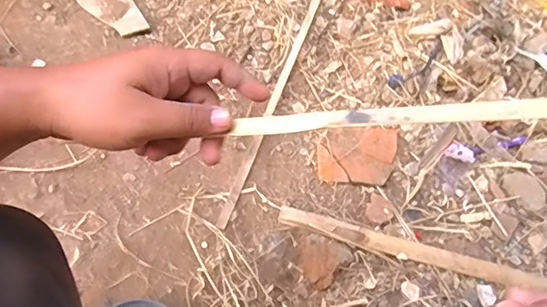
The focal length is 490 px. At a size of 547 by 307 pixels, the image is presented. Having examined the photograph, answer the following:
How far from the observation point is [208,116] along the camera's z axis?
0.333m

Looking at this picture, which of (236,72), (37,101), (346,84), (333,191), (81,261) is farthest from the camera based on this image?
(346,84)

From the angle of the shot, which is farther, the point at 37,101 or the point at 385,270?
the point at 385,270

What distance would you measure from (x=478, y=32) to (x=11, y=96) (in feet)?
3.163

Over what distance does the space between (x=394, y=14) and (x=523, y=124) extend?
13.90 inches

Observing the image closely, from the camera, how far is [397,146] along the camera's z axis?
37.24 inches

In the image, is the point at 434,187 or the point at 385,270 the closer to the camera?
the point at 385,270

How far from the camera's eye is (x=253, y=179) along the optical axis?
0.877 m

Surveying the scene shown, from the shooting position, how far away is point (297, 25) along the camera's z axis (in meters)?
1.056

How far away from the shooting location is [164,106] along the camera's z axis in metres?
0.316

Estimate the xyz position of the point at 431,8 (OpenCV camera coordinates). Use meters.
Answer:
(0.348, -0.319, 1.080)

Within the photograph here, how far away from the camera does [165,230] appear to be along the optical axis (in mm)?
822

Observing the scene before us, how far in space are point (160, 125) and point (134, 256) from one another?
538 millimetres

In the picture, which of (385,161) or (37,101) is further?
(385,161)

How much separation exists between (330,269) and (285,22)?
1.776ft

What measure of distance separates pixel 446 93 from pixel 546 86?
0.225 metres

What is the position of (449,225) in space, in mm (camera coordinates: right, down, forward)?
(313, 129, 877)

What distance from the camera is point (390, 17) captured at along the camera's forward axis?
1074 millimetres

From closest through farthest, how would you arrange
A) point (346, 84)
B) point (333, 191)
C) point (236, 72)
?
point (236, 72) < point (333, 191) < point (346, 84)

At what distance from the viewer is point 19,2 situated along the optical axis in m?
1.043

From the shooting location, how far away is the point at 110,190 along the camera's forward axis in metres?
0.840

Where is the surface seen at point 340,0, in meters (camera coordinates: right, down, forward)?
(0.149, -0.343, 1.094)

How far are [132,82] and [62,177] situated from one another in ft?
1.989
